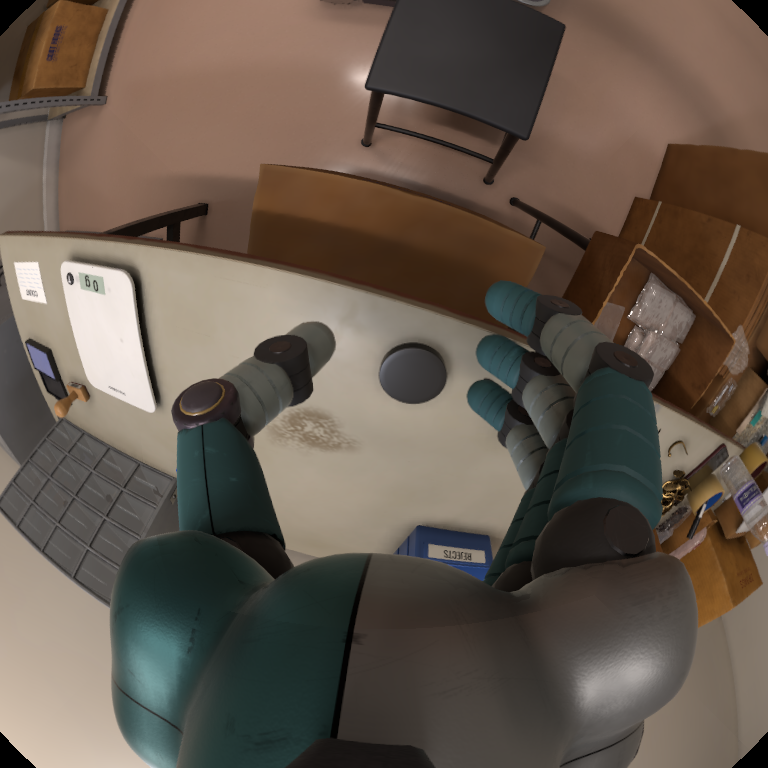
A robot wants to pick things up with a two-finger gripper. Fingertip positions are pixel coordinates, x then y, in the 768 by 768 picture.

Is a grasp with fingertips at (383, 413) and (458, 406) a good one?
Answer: No

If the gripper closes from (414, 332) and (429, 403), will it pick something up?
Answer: Yes

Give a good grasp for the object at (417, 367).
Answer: [[368, 370], [457, 373]]

